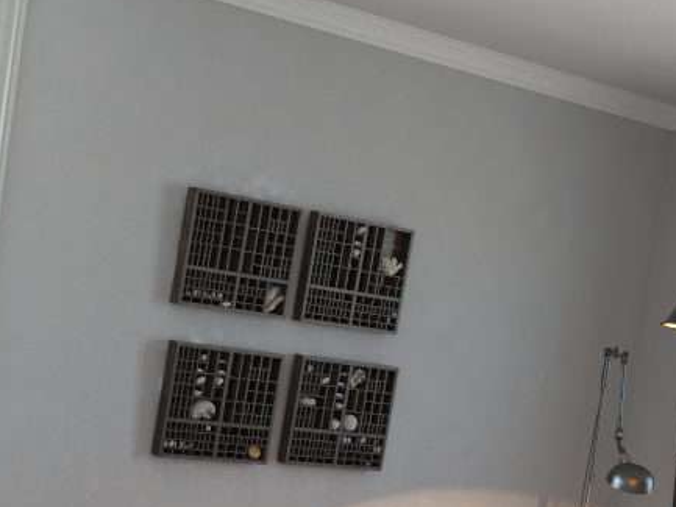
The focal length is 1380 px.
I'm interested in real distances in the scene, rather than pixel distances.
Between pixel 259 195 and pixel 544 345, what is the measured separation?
159cm

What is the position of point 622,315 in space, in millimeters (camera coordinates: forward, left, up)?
(6280, -1253, -283)

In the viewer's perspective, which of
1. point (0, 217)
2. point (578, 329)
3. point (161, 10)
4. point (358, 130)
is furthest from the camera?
point (578, 329)

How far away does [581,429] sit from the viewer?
616 centimetres

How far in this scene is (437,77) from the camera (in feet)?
18.3

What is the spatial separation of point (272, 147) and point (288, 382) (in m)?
0.88

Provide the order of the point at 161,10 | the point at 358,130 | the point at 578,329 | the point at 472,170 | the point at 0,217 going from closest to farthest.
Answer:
1. the point at 0,217
2. the point at 161,10
3. the point at 358,130
4. the point at 472,170
5. the point at 578,329

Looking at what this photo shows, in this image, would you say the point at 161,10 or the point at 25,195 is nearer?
the point at 25,195

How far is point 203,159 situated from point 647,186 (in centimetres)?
231

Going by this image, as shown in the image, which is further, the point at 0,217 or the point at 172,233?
the point at 172,233

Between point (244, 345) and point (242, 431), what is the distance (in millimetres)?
316

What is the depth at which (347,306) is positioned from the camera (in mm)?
5308

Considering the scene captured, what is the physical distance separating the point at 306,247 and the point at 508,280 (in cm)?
107

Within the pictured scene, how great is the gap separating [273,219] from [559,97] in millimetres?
1550

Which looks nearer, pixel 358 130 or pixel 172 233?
pixel 172 233

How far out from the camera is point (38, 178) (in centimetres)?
455

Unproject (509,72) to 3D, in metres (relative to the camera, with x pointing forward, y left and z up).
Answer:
(5.77, -0.69, 0.73)

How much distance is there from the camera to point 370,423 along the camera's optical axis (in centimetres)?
537

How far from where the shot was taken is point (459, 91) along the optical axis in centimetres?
565

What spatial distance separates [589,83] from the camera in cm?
599

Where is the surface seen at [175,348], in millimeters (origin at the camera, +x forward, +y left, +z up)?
(4807, 567, -332)

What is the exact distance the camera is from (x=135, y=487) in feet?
15.8

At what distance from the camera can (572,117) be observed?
6040 millimetres
